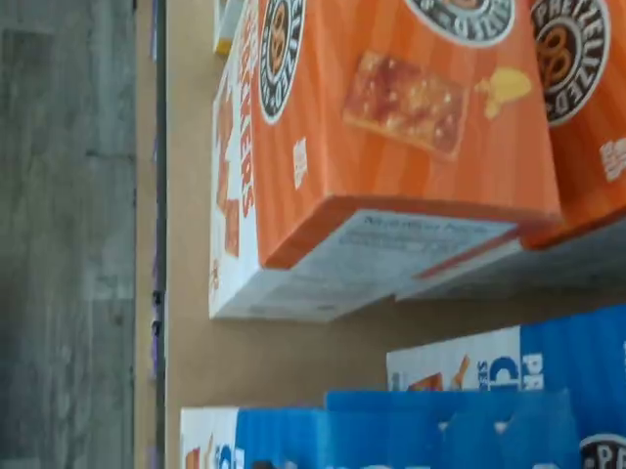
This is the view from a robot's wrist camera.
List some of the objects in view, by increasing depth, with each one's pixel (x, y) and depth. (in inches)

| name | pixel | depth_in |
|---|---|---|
| orange cracker box | [361, 147] | 6.0 |
| blue cracker box | [584, 355] | 8.3 |
| orange cracker box | [581, 45] | 8.9 |

